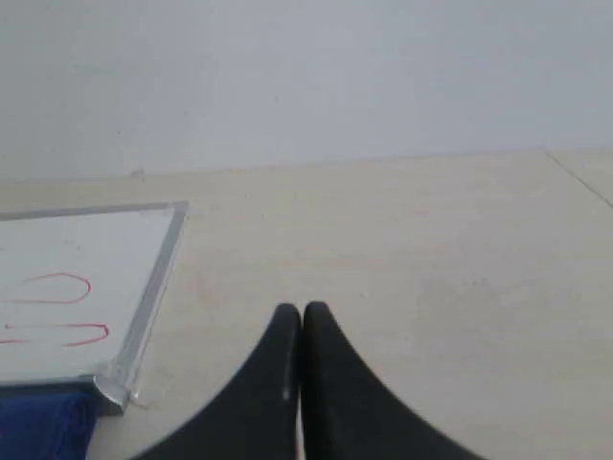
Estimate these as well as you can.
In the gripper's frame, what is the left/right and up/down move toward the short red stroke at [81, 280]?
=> Left by 219 mm and down by 159 mm
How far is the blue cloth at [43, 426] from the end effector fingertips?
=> About 259 mm
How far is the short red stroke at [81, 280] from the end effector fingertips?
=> About 420 mm
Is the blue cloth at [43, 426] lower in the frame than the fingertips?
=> Yes
